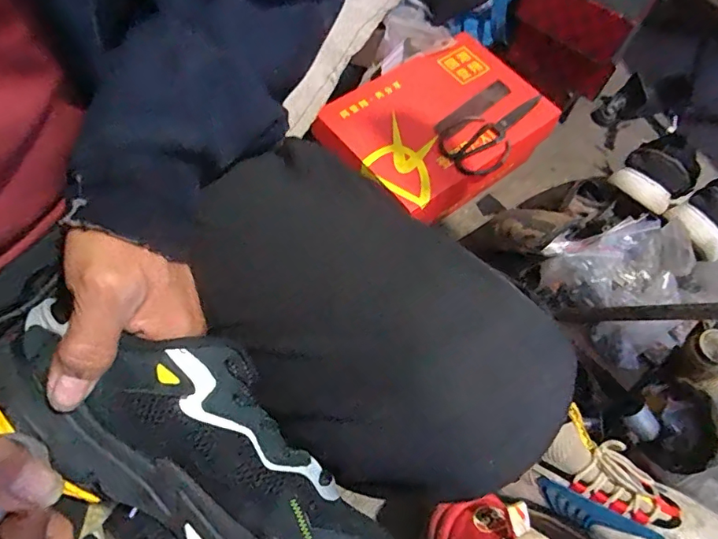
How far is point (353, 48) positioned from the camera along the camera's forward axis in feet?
2.193

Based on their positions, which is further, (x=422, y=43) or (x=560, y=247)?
(x=422, y=43)

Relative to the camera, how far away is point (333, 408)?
10.44 inches

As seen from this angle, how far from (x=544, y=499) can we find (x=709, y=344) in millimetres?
291

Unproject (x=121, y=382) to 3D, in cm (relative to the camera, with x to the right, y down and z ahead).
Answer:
(-11.9, 5.6, 24.9)

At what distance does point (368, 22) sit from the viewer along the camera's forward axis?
68.9cm

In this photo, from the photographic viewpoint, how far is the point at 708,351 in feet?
1.959

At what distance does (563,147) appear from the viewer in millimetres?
845

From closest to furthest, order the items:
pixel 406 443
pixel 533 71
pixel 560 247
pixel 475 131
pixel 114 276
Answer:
pixel 114 276
pixel 406 443
pixel 560 247
pixel 475 131
pixel 533 71

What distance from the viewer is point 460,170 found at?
2.177ft

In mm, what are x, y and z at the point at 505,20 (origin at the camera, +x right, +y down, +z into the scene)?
(220, -375, 748)

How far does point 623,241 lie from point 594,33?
0.973 ft

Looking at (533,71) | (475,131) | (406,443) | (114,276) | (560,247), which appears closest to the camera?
(114,276)

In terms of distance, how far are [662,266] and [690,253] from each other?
1.31 inches

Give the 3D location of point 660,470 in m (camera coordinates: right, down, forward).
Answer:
(0.314, 0.209, 0.520)

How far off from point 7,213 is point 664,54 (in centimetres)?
99.5

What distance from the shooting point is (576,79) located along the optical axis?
0.771 meters

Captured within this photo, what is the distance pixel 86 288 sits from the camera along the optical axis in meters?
0.232

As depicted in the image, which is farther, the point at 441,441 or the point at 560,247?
the point at 560,247

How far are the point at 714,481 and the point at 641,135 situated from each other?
54.8 cm

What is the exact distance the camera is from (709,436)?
0.540 meters

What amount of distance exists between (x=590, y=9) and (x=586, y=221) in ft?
0.932

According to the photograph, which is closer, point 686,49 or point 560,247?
point 560,247
